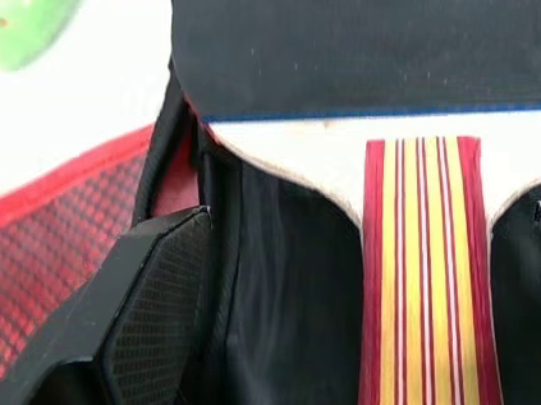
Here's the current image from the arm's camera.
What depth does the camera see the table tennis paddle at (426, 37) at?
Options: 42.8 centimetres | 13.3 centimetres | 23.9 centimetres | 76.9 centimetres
13.3 centimetres
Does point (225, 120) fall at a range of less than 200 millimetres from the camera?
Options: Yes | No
Yes
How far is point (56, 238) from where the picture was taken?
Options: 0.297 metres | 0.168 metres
0.168 metres
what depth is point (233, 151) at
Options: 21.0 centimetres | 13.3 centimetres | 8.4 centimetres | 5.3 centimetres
13.3 centimetres
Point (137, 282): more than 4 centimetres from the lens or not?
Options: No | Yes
Yes
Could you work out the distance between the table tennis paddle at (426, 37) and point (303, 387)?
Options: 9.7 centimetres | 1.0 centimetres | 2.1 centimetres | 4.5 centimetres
9.7 centimetres
